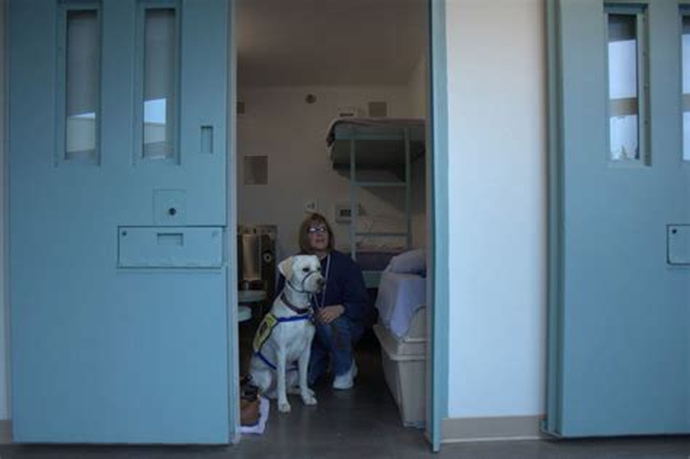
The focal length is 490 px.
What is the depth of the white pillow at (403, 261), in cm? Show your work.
Endpoints: (387, 265), (426, 268)
True span ≈ 24.7 cm
Span in pixels = √((426 - 387)² + (268 - 265)²) = 39 px
Distance from the camera = focal length × true span / span in pixels = 490 × 24.7 / 39 = 310.3 cm
